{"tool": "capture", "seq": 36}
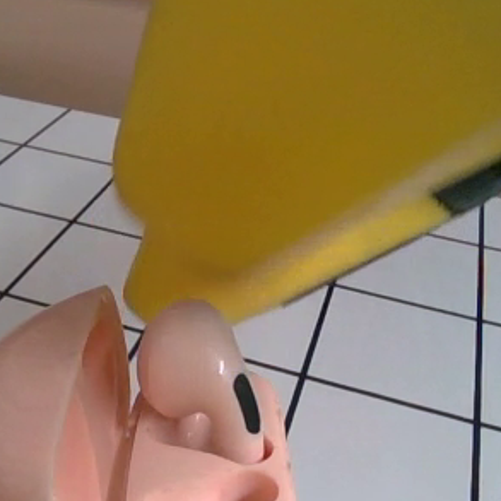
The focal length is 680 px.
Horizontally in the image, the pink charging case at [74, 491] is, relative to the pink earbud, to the left.
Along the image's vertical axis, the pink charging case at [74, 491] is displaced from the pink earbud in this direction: down.
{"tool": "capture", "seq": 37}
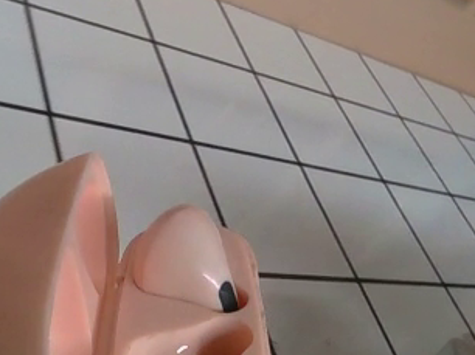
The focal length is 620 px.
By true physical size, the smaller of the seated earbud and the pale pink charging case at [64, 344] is the seated earbud.
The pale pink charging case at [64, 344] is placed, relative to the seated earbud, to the left in this shot.
